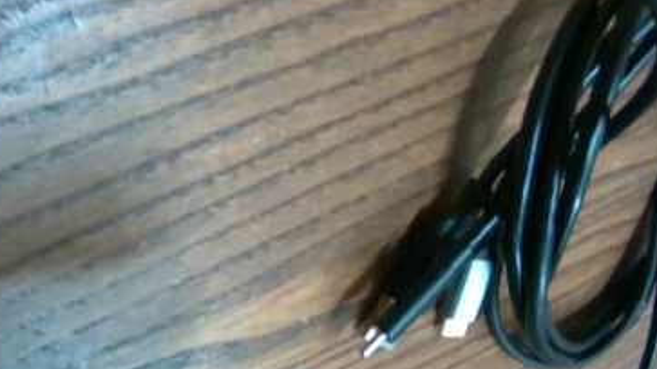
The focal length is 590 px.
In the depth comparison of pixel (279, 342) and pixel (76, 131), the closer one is pixel (76, 131).
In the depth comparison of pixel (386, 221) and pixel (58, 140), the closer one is pixel (58, 140).
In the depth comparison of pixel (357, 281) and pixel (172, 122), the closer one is pixel (172, 122).
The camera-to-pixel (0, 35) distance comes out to nine centimetres.
